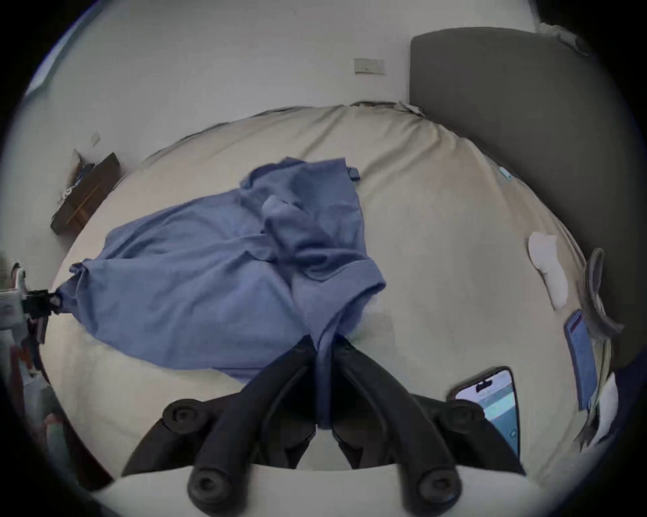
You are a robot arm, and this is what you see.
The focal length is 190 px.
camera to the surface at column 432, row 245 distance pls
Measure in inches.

~8.5in

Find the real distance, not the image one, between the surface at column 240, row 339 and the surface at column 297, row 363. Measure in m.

~0.097m

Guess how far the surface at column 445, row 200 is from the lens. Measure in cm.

~26.9cm

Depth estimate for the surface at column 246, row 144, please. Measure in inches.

~20.2in

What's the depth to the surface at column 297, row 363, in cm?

~7.7cm

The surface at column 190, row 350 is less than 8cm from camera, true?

no

